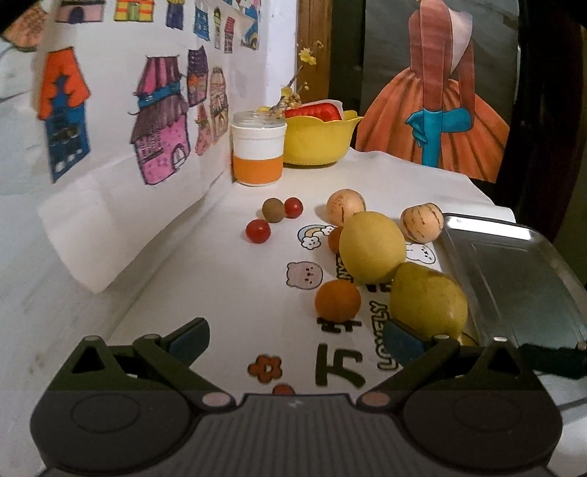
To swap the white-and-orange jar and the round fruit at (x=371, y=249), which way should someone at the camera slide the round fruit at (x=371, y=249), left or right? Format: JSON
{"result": "left"}
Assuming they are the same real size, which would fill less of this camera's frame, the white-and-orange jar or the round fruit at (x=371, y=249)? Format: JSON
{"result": "the white-and-orange jar"}
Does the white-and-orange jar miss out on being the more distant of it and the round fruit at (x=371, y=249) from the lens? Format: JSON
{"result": "no"}
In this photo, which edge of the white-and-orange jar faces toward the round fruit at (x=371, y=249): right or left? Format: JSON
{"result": "right"}
